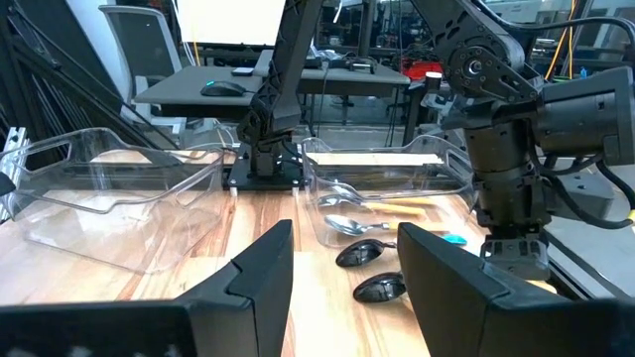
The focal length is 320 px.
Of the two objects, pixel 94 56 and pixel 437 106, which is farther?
pixel 437 106

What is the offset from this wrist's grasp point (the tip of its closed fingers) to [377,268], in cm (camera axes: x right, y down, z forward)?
(5.8, 9.7, 29.8)

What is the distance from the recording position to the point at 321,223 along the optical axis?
46.9 centimetres

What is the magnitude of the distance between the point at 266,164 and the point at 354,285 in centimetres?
27.7

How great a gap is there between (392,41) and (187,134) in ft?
7.041

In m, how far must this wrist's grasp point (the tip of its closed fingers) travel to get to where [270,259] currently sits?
0.041

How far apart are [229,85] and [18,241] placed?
2.150 feet

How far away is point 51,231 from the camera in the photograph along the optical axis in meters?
0.421

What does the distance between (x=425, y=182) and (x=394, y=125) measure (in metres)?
2.841

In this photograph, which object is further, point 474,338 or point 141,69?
point 141,69

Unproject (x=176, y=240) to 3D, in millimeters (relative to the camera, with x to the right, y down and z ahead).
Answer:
(-198, 84, 429)

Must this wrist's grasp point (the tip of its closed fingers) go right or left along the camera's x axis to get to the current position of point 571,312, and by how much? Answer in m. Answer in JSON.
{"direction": "right", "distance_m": 0.023}

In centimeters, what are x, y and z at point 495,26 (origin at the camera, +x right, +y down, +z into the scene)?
(15.9, -14.0, 29.5)

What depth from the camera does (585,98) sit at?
0.253 m

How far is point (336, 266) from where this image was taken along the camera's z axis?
409 mm

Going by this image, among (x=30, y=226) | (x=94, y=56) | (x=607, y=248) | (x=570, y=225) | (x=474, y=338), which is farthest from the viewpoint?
(x=94, y=56)

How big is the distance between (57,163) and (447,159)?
67.8 cm

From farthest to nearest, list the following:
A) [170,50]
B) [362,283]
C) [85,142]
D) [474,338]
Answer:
[170,50] > [85,142] > [362,283] > [474,338]

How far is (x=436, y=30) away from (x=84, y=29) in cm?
326.7

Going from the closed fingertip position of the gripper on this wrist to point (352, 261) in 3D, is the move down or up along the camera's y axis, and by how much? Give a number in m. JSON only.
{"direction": "down", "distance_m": 0.087}

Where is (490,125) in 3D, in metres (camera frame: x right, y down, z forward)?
(0.153, -0.048, 0.293)

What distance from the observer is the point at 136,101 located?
875 mm

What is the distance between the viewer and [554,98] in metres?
0.267

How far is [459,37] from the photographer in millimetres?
297

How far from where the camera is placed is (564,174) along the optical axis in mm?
284

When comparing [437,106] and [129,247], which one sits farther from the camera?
[437,106]

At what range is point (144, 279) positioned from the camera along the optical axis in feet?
1.203
